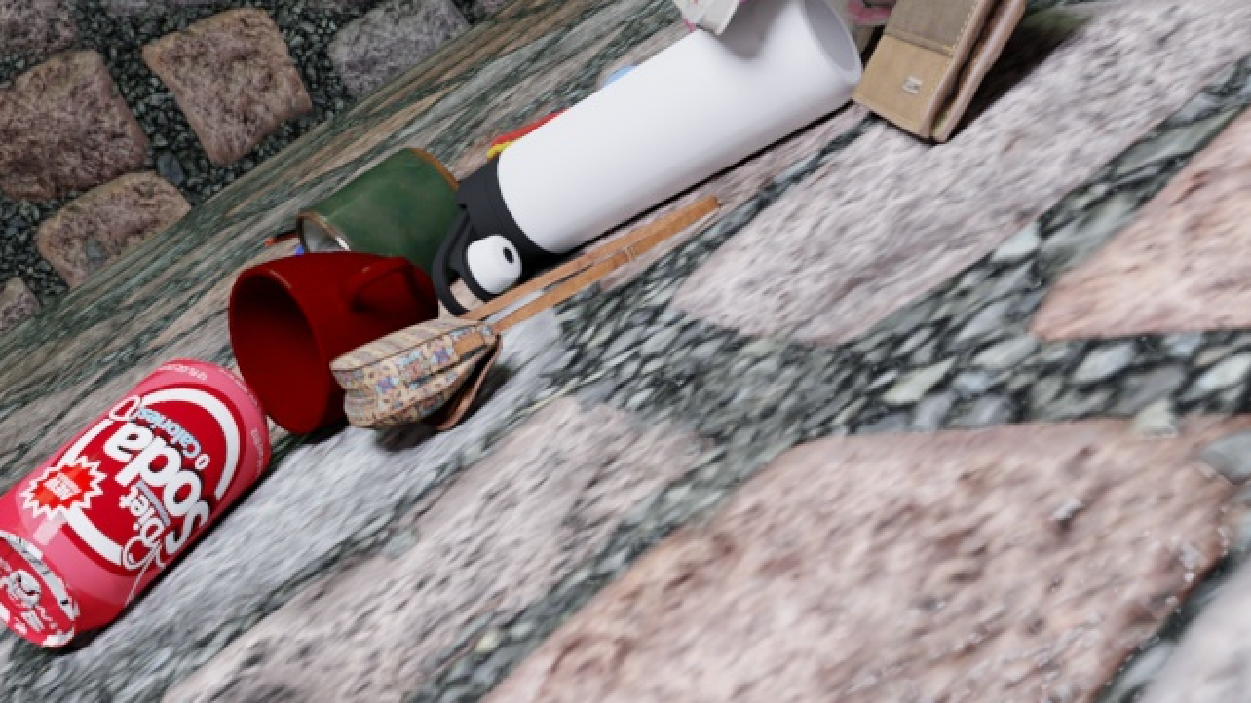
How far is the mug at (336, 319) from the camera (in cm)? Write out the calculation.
Edges: (228, 315), (438, 315)
Actual size ≈ 10.6 cm
Size in pixels = 438 − 228 = 210 px
Focal length ≈ 1790 px
Distance from the camera = focal length × actual size ÷ size in pixels = 1790 × 10.6 ÷ 210 = 90.4 cm
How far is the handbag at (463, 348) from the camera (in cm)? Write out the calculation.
Edges: (333, 376), (720, 204)
Actual size ≈ 19.3 cm
Size in pixels = √((720 − 333)² + (376 − 204)²) = 424 px
Distance from the camera = focal length × actual size ÷ size in pixels = 1790 × 19.3 ÷ 424 = 81.5 cm
